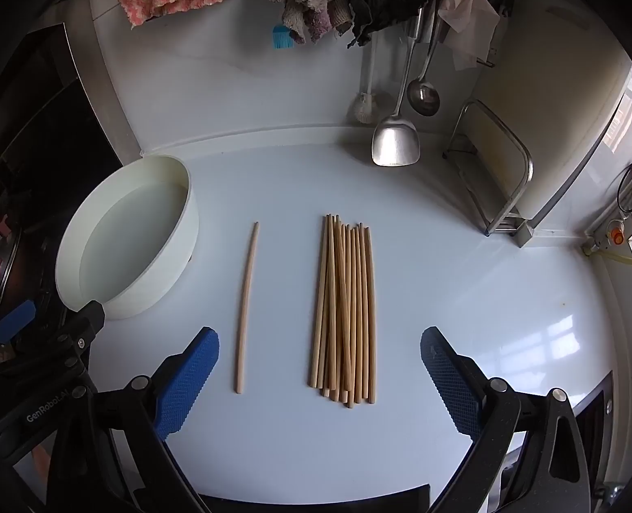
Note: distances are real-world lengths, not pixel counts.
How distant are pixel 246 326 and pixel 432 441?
0.27 meters

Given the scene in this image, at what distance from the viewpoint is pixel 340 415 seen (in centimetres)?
23.4

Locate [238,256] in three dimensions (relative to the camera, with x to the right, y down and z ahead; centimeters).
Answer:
(-10.7, 0.0, 33.6)

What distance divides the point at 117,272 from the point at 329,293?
0.32m

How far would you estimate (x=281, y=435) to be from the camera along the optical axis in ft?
0.73

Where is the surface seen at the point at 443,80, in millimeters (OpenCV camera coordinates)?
(237, -335, 340)

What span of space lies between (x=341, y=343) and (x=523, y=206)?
0.34m

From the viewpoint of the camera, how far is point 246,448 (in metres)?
0.21

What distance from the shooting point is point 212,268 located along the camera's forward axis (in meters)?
0.33

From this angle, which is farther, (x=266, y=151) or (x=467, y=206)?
(x=266, y=151)

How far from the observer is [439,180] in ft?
1.39

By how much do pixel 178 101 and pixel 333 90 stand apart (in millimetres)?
291

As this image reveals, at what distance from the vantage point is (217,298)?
0.30 meters

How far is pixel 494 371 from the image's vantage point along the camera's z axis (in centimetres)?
24.8

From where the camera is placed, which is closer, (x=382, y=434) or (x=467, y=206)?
(x=382, y=434)

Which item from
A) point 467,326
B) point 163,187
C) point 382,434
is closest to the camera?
point 382,434

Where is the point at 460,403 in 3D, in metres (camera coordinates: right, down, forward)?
(0.050, 0.051, 0.066)

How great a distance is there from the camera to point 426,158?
45.7cm

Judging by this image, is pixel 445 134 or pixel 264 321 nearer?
pixel 264 321

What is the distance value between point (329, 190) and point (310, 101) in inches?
7.18

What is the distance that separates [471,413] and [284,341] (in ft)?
0.80

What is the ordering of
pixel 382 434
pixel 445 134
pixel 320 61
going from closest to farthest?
pixel 382 434, pixel 320 61, pixel 445 134

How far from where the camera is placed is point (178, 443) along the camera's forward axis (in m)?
0.20
